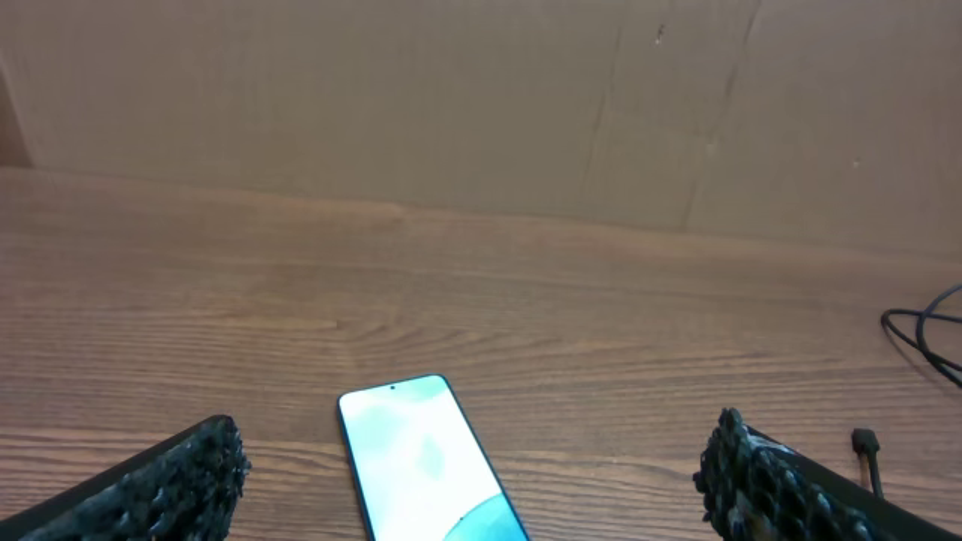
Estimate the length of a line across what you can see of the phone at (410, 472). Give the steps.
Physical size ≈ 7.4 cm
Endpoints: (356, 486), (484, 455)
Size in the image = √((484 − 356)² + (486 − 455)²) = 132 px
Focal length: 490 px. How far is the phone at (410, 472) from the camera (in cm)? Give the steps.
Distance = focal length × physical size ÷ size in the image = 490 × 7.4 ÷ 132 = 27.5 cm
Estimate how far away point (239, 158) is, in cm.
58.3
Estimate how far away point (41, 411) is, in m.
0.289
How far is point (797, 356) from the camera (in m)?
0.427
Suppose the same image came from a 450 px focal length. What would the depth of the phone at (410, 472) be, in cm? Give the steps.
Distance = focal length × physical size ÷ size in the image = 450 × 7.4 ÷ 132 = 25.2 cm
